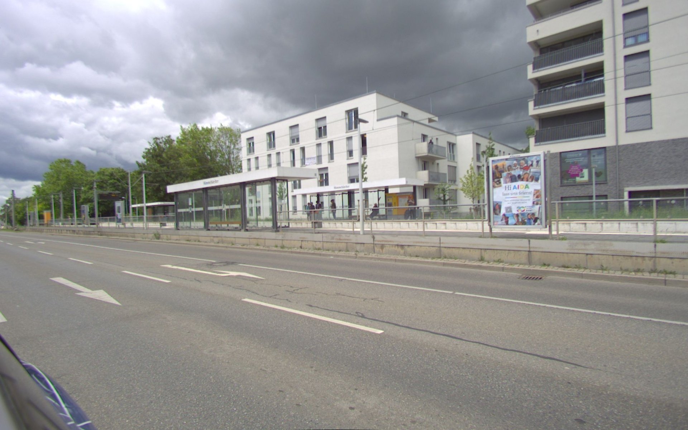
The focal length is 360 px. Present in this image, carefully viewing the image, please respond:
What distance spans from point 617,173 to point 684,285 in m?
23.1

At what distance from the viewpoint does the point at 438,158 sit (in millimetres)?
41651

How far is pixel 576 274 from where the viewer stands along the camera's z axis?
311 inches

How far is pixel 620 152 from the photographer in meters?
25.0

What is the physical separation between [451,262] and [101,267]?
9.96 meters

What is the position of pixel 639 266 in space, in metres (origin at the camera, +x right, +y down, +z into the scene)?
(6.39, 1.09, 7.58)

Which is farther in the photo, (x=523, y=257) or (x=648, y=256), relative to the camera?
(x=523, y=257)

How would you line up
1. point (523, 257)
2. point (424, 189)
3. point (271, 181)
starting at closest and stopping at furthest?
point (523, 257) → point (271, 181) → point (424, 189)

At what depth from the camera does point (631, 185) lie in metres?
24.7

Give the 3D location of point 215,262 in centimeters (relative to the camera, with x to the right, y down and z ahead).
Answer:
(-392, 150, 1136)

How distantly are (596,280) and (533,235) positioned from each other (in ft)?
6.31

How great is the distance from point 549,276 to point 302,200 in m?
39.9

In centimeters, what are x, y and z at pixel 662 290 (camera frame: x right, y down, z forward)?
(590, 135, 652)

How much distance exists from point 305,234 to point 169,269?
18.5 feet

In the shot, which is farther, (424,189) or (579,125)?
(424,189)

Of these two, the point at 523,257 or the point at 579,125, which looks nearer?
the point at 523,257

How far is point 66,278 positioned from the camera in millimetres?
8421

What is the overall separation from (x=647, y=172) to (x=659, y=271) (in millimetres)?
22476

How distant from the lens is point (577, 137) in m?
26.7

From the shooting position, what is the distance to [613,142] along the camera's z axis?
25.3 meters

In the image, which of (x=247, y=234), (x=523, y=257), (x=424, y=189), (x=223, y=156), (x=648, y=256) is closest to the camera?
(x=648, y=256)

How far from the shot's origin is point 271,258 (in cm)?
1188

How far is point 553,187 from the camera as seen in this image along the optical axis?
890 cm
